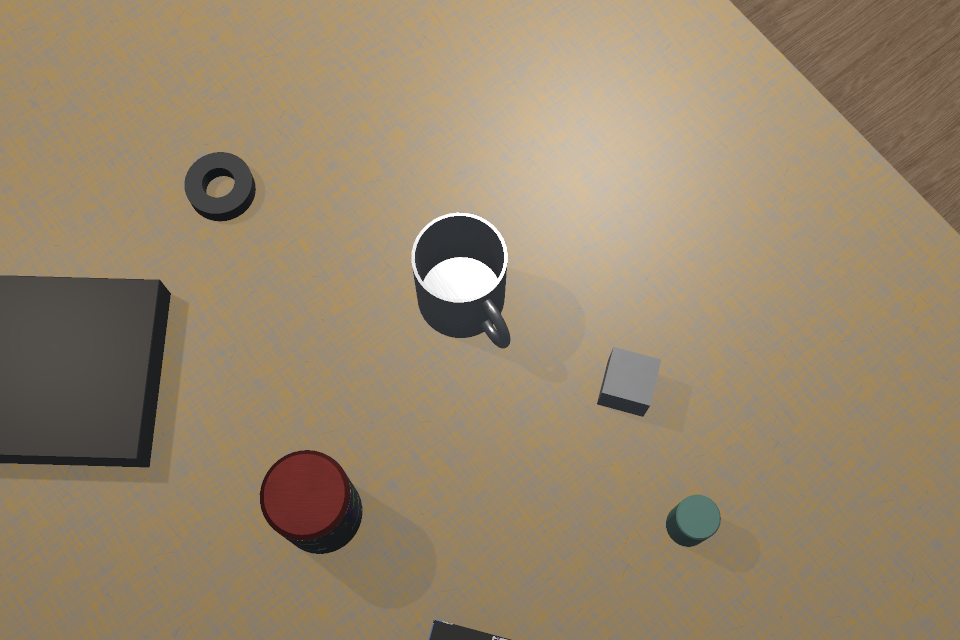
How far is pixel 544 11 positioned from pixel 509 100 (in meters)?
0.113

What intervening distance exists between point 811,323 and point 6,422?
0.751m

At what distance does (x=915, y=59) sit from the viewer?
2.112 meters

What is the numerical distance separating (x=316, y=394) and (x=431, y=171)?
9.99 inches

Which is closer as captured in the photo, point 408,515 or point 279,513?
point 279,513

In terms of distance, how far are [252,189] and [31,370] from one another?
26.7 centimetres

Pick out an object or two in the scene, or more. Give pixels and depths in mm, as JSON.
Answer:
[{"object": "cube", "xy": [629, 382], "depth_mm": 992}, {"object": "cylinder", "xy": [693, 520], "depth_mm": 944}]

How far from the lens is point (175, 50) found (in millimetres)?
1148

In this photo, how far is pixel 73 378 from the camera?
99.7cm

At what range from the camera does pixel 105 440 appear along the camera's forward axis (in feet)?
3.212

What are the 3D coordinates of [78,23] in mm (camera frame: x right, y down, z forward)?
(-423, -312, 1158)

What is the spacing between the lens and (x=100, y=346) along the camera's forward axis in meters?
1.006

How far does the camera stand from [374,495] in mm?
1005

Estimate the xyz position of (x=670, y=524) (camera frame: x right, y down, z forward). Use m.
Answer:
(0.169, 0.181, 0.973)

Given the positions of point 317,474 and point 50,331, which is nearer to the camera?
point 317,474

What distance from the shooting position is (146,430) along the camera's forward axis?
0.999m

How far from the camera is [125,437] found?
98.0 cm
